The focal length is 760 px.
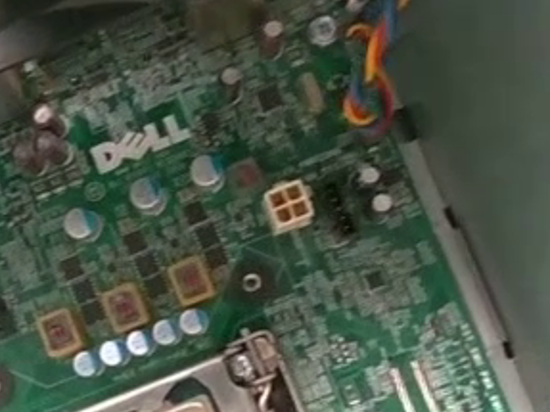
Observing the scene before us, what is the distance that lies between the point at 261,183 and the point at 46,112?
0.192 ft

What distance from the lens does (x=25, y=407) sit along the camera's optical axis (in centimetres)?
19.3

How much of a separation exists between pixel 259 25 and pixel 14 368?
11.2cm

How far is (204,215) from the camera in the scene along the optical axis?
0.668ft

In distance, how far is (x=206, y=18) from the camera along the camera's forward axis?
198mm

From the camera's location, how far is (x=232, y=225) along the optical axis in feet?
0.67

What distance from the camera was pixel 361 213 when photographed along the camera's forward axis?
20.6cm

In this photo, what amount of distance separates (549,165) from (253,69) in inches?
3.40

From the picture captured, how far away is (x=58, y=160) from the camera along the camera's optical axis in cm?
20.2

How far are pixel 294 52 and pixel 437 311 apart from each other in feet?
0.26

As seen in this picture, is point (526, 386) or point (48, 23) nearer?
point (48, 23)

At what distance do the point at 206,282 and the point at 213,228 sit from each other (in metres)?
0.02

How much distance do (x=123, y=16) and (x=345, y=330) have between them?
0.316 feet

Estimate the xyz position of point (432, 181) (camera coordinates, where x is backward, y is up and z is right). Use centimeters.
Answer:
(-22.0, 0.6, 4.3)

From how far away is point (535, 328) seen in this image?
0.19 m

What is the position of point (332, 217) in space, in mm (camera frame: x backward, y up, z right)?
(-201, -3, 14)

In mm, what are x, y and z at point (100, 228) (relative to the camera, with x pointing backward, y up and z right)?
(-202, -6, -47)

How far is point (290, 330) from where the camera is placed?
0.657 feet

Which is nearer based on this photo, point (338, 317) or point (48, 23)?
point (48, 23)

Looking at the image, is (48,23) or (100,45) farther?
(100,45)

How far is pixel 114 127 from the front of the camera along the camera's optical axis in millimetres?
208
